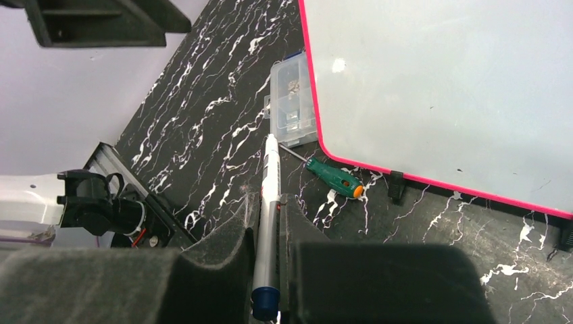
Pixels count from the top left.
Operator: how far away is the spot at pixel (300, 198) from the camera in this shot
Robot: 405 mm
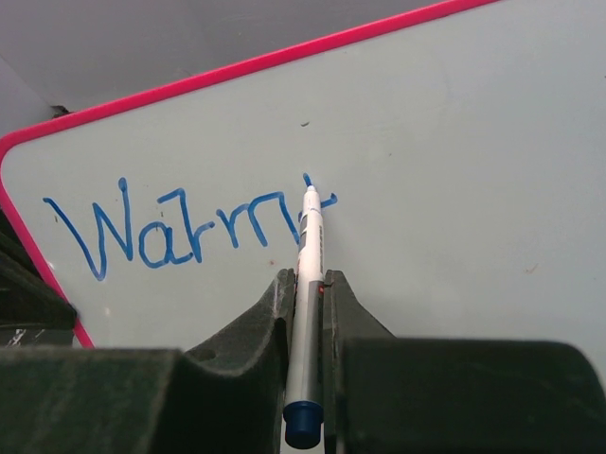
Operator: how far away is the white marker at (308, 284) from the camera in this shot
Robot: 127 mm
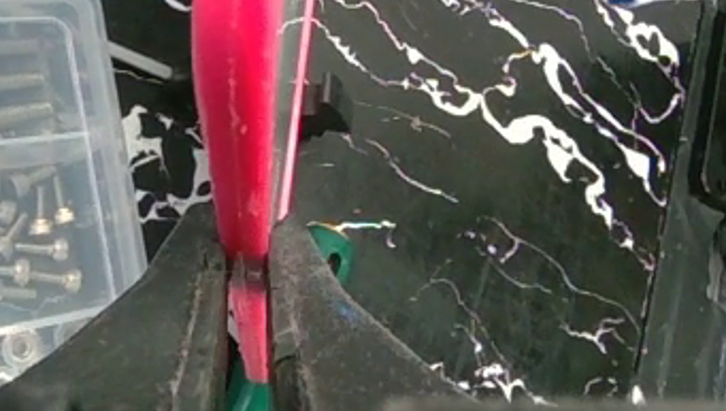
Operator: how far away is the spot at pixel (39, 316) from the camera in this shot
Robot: 254 mm
